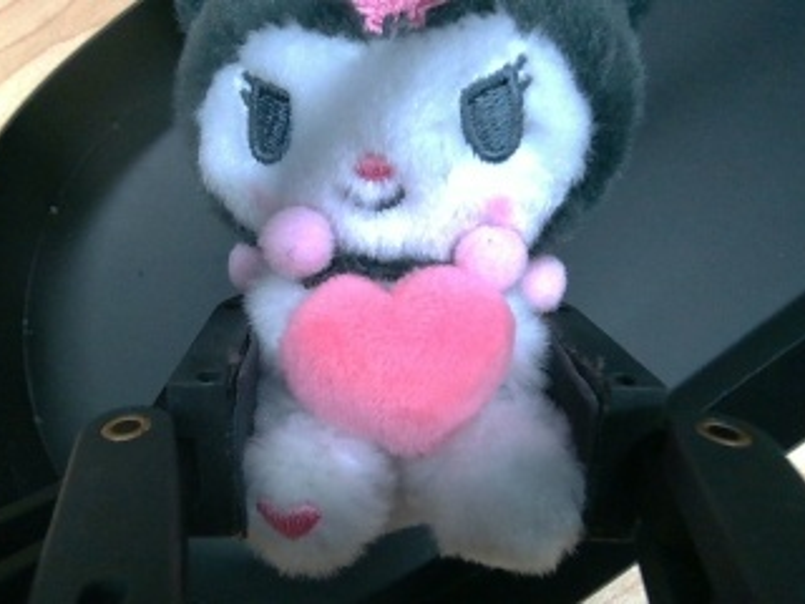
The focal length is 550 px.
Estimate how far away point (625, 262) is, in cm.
13.8
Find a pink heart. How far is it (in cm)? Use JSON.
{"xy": [396, 356], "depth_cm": 6.2}
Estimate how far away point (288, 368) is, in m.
0.068
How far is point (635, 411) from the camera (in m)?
0.066
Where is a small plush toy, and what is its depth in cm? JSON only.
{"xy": [408, 132], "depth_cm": 6.3}
